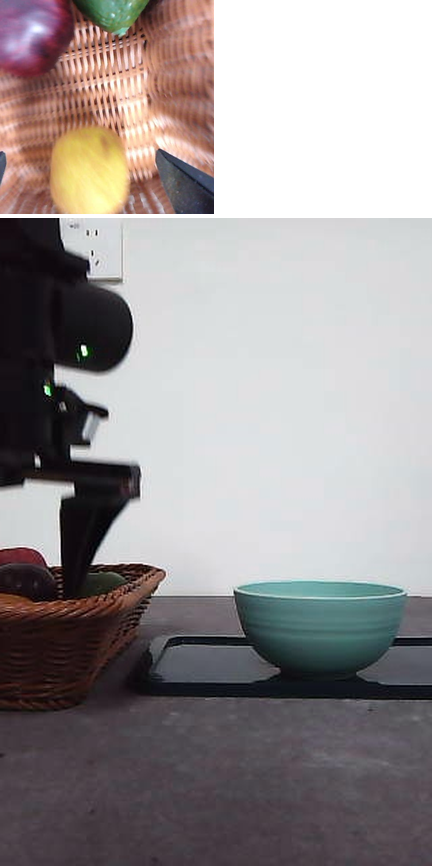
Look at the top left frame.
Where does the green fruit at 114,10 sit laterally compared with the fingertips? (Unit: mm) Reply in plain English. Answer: The left/right displacement of the green fruit at 114,10 relative to the tool tip is 17 mm right.
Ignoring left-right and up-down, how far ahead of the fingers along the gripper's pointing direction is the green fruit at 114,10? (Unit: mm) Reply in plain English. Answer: For the fingertips to be even with the green fruit at 114,10, the arm must advance 18 mm.
